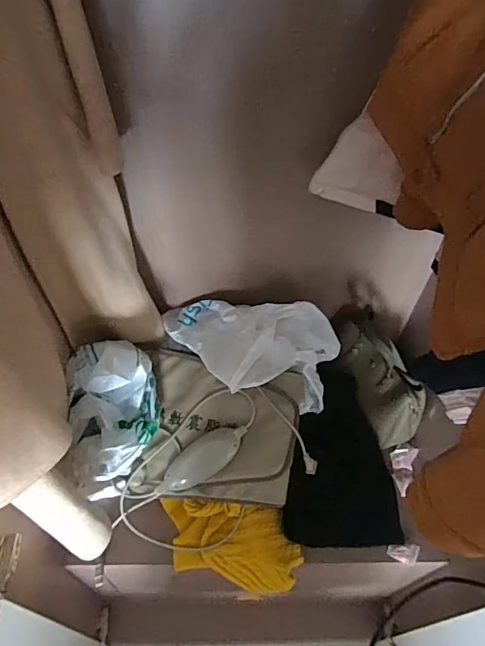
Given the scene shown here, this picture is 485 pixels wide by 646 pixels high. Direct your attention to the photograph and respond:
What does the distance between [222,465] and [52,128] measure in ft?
1.974

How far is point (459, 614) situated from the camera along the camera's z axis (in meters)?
0.901

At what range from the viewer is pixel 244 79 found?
2.139 feet

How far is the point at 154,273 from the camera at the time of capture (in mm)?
878

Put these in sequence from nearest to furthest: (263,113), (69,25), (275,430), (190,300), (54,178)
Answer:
1. (69,25)
2. (54,178)
3. (263,113)
4. (275,430)
5. (190,300)

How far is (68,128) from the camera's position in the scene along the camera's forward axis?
54.8 cm

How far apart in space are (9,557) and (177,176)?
0.604 meters

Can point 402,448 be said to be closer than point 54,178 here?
No

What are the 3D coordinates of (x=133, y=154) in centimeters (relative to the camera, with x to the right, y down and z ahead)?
(-17.3, -26.9, 69.6)

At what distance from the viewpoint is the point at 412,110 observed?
477mm

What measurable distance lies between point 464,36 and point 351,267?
501 millimetres

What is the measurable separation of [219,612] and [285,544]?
0.418 m

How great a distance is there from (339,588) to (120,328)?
2.500ft

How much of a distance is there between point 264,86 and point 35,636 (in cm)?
85.4

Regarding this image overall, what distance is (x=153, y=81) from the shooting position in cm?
61.9

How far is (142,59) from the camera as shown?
0.596 metres

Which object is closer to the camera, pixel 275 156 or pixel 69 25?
pixel 69 25

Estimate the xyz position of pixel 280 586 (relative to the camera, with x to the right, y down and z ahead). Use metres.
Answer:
(0.063, 0.445, 0.736)

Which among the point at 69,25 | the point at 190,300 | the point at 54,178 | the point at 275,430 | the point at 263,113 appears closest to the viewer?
the point at 69,25

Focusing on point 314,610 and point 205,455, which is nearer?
point 205,455

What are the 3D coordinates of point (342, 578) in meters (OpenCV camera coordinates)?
(0.226, 0.578, 0.987)

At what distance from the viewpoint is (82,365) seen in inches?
28.57

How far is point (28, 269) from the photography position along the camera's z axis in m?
0.581
